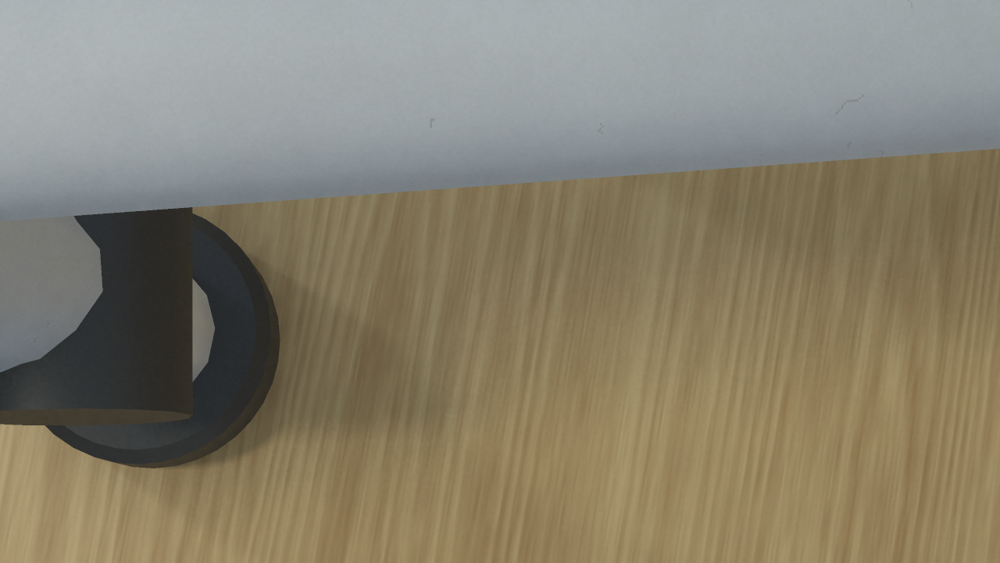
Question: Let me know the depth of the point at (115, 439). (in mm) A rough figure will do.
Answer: 629 mm.

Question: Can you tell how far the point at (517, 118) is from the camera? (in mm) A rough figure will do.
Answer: 363 mm.

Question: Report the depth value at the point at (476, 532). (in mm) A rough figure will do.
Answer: 660 mm.

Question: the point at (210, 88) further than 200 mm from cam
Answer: Yep.

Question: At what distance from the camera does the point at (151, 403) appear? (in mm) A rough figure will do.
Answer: 517 mm.

